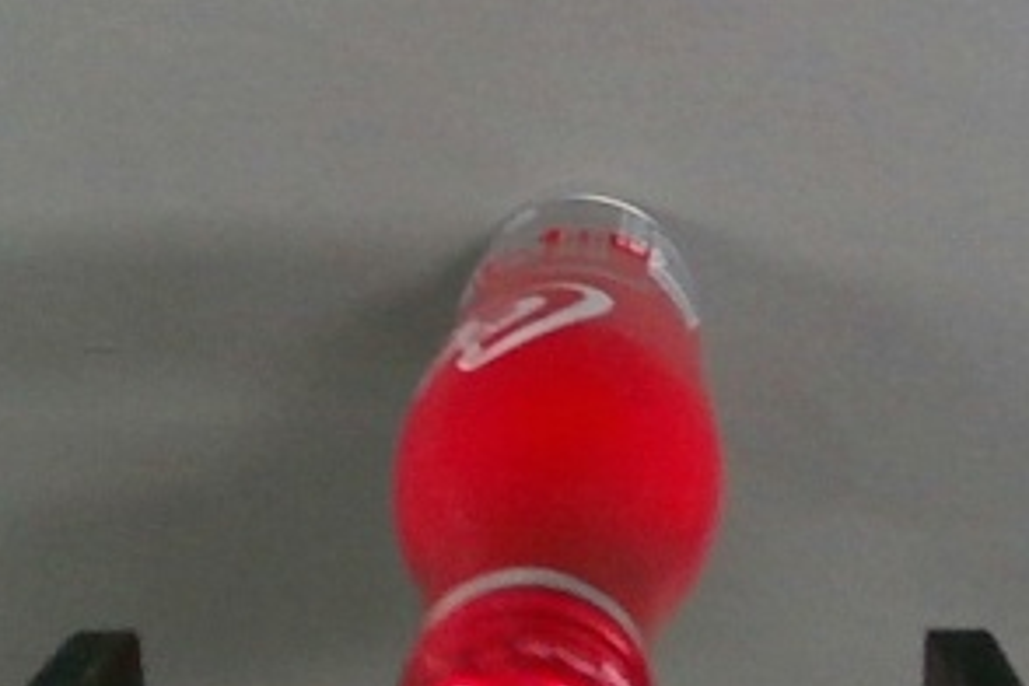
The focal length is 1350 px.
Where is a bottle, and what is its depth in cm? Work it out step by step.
Position in the image: (561, 439)
Endpoints: (399, 540), (707, 544)
Size in the image = √((707 - 399)² + (544 - 540)²) = 308 px
Physical size ≈ 4.2 cm
Distance from the camera = focal length · physical size / size in the image = 1350 · 4.2 / 308 = 18.4 cm
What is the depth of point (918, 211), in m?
0.306
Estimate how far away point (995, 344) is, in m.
0.311
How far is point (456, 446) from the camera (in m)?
0.181
